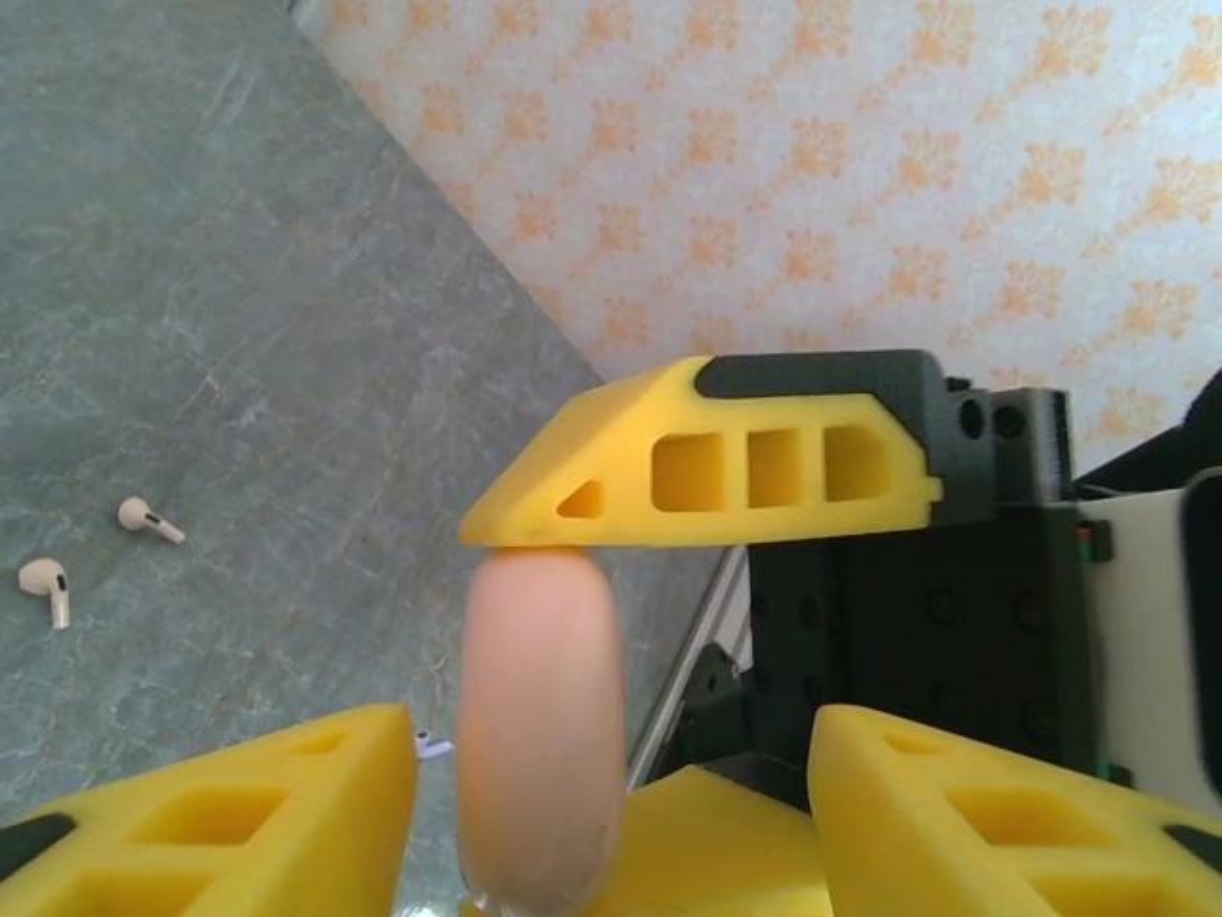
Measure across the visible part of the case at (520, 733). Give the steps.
Actual size ≈ 1.9 cm
Edge pixels: (454, 735), (624, 732)
Size in pixels = sqrt((624 - 454)^2 + (735 - 732)^2) = 170 px
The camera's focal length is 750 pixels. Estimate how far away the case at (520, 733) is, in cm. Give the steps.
Distance = focal length * actual size / size in pixels = 750 * 1.9 / 170 = 8.4 cm
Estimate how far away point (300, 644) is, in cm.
40.2
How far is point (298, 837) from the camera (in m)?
0.064
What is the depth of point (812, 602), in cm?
15.2
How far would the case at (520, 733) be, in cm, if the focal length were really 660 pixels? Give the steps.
Distance = focal length * actual size / size in pixels = 660 * 1.9 / 170 = 7.4 cm
